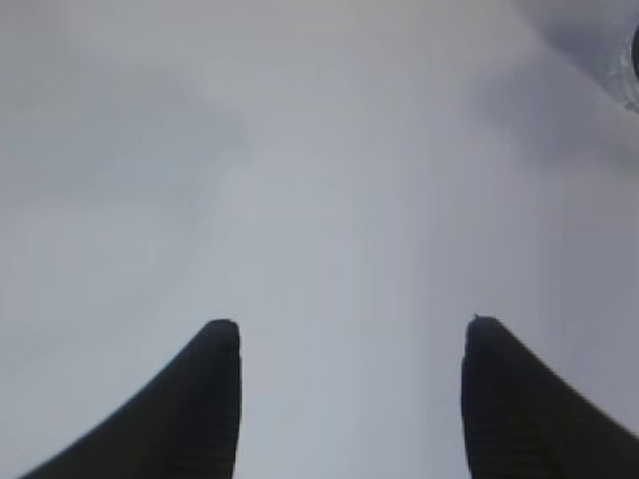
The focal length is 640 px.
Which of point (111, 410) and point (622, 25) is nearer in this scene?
point (622, 25)

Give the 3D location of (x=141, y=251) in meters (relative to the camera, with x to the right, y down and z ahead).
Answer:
(-0.091, 0.006, 0.334)

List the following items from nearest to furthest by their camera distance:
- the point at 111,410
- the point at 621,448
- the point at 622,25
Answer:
1. the point at 621,448
2. the point at 622,25
3. the point at 111,410

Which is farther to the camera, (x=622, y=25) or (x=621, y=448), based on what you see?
(x=622, y=25)

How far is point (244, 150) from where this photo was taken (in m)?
0.33

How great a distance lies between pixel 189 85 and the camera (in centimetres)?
33.1

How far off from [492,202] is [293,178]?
0.329ft

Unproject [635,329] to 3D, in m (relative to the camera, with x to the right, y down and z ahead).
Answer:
(0.151, 0.043, 0.307)

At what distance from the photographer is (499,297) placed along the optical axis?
31.4cm

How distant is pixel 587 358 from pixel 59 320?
264 mm

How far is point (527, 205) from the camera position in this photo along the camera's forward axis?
31.2 cm

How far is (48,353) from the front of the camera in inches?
13.34

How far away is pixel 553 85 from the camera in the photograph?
31.1cm

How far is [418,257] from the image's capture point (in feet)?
1.04

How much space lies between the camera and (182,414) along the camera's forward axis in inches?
3.44

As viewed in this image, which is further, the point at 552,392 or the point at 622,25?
the point at 622,25

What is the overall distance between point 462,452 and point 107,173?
8.91 inches

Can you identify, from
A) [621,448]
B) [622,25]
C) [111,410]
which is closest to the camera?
[621,448]

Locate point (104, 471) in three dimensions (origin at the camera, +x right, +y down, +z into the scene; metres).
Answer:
(-0.024, 0.026, 0.074)

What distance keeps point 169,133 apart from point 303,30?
0.287ft

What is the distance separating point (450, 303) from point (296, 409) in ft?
0.30

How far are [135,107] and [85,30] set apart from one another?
50mm

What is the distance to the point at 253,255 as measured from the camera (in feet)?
1.07
